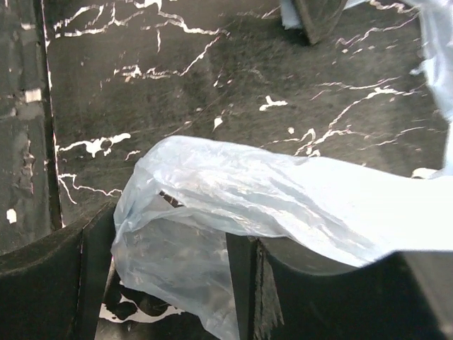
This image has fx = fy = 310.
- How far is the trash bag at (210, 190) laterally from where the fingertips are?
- right: 1.9 cm
